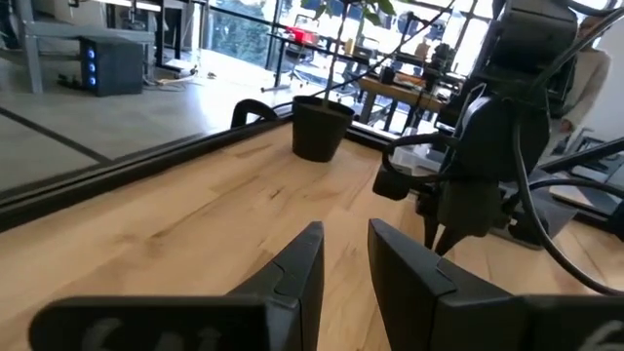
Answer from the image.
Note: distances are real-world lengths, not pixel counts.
As the crow flies, pixel 39,234 to pixel 430,102 is 1.93 m.
As the crow flies, pixel 598,328 to pixel 232,209 is 0.39 m.
As the crow flies, pixel 365,83 to pixel 291,29 is 2.35 m.
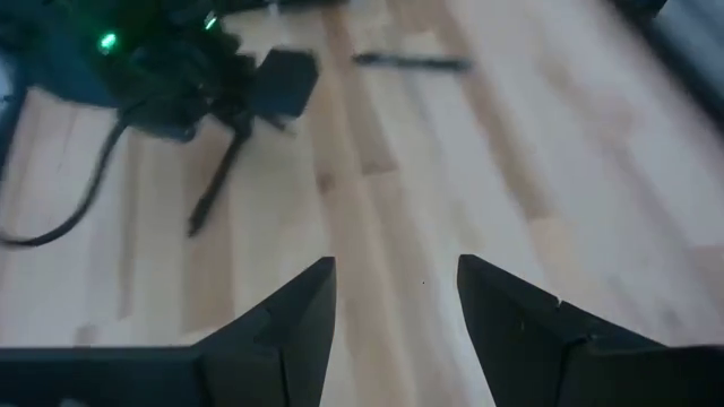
As the crow flies, pixel 342,16 to pixel 276,55 is 0.22 m.
As the crow flies, pixel 59,210 to pixel 455,237 is 0.39 m.
As the crow flies, pixel 101,53 to pixel 704,295 is 0.45 m.
